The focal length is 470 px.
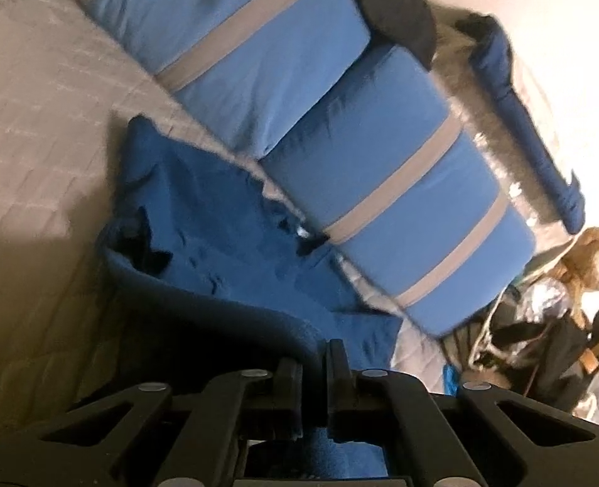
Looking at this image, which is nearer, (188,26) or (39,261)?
(39,261)

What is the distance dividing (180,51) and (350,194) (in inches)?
14.06

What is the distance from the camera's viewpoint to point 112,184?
45.1 centimetres

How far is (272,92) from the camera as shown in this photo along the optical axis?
0.664m

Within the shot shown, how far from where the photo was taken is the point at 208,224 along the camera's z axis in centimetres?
51.6

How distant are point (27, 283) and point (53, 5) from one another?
0.416m

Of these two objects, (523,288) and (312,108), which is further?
(523,288)

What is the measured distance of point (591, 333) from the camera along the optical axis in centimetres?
131.7

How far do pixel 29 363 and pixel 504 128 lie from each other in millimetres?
905

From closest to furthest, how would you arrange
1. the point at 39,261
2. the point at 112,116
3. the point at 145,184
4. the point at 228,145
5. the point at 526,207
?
the point at 39,261
the point at 145,184
the point at 112,116
the point at 228,145
the point at 526,207

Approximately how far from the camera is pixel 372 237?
820 millimetres

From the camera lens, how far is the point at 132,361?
34.8 cm

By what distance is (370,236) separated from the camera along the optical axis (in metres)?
0.817

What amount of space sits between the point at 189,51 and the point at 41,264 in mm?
397

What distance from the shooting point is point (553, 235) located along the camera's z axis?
1039mm

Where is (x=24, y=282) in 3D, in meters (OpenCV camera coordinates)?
(-0.207, 0.029, 0.307)

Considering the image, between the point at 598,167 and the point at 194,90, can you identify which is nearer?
the point at 194,90

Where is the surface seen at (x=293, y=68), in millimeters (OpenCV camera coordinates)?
(-10, -258, 658)

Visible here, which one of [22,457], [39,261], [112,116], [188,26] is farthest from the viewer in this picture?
[188,26]

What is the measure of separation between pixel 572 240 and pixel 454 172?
0.497m

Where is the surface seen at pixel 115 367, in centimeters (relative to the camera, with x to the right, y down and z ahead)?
(-14.5, 9.6, 33.8)

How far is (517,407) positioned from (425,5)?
87.3 centimetres

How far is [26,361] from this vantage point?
0.903 feet
